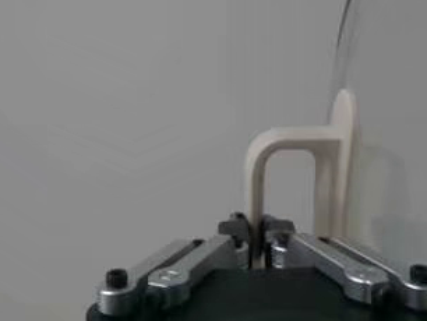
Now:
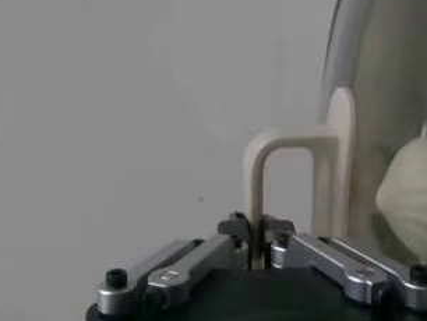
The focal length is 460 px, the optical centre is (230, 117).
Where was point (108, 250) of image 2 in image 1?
out of view
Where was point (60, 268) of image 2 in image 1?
out of view
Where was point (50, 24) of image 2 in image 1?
out of view
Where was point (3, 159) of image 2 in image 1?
out of view
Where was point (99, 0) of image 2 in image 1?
out of view
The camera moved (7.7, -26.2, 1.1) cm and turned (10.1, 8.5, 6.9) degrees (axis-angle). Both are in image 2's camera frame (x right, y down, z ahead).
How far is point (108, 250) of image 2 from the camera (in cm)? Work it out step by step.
Match in image 1: out of view, so can't triangulate
Depth by eye ~ 52.2 cm
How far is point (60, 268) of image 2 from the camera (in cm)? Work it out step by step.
Match in image 1: out of view, so can't triangulate
Depth by eye ~ 52.8 cm
